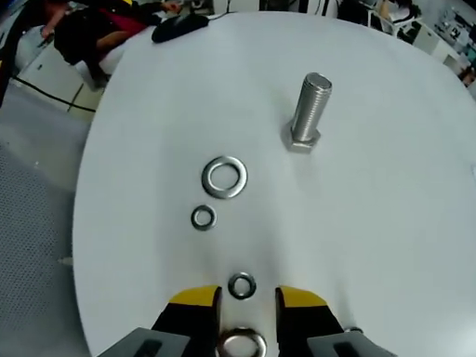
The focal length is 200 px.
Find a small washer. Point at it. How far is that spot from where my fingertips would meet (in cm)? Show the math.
Where the fingertips would meet: pixel (244, 292), depth ~ 12.5 cm
Small washer: pixel (204, 218), depth ~ 14.1 cm
Ahead = object depth - fingertip depth = 14.1 - 12.5 = 1.6 cm
Right of the fingertips ~ -2.9 cm
Down from the fingertips ~ -5.0 cm
Distance = sqrt(ahead**2 + right**2 + down**2) = sqrt(1.6**2 + (-2.9)**2 + (-5.0)**2) = 6.0 cm
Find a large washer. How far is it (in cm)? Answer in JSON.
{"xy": [223, 177], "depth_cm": 15.0}
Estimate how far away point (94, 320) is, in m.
0.115
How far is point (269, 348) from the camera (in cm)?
10.9
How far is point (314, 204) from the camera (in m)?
0.140
